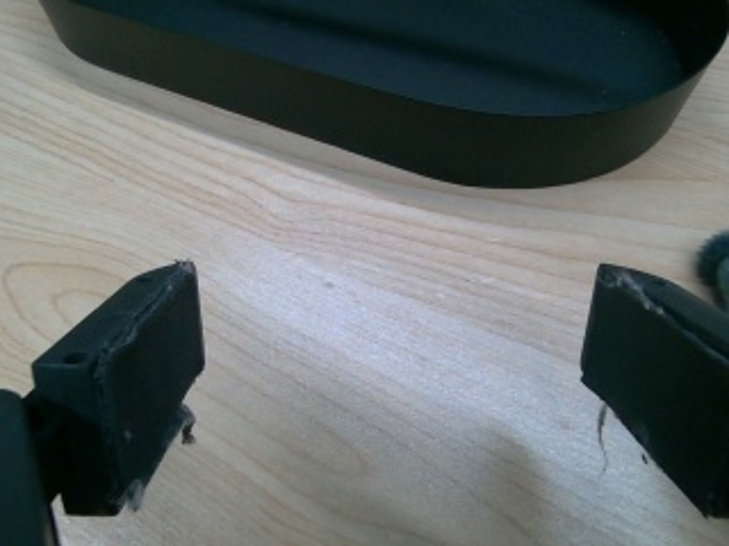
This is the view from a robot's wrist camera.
Q1. Is pixel [420, 60] set back farther from the camera than pixel [600, 331]? Write 1 for yes and 0 for no.
A1. 1

Q2. I want the one farther from the camera, pixel [509, 287] or pixel [611, 401].
A2. pixel [509, 287]

Q3. How far is pixel [39, 26] from where the picture was taken? In millimetres, please. No need to be exact.
A3. 229

